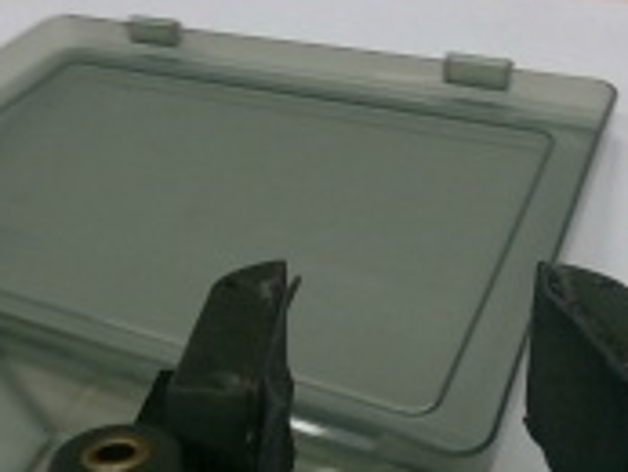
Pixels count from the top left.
Of point (597, 172) and point (143, 121), the camera is farther from point (143, 121).
Between point (245, 216) and point (364, 41), the object deeper in the scene is point (364, 41).
Depth-wise, point (343, 56) exceeds point (299, 226) by 5.6cm.
The range from the camera to point (564, 154) is 22.2cm.
The distance separating point (299, 226) and point (364, 41) is roughly 9.2cm.
